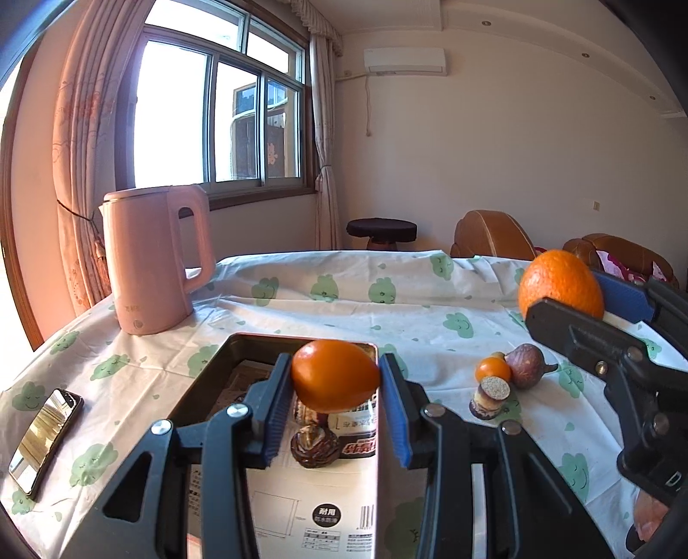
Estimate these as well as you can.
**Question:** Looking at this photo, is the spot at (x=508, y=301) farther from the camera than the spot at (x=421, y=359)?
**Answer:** yes

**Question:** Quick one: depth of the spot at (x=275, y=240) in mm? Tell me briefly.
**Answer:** Approximately 1858mm.

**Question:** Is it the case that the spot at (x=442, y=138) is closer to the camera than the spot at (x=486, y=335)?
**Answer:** no

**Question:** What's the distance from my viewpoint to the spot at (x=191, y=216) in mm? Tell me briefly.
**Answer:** 1128mm.

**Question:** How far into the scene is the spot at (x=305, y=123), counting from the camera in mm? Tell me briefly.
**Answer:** Maybe 2002mm.

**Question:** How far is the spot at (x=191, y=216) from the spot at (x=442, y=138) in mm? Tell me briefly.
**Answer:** The distance is about 2199mm.

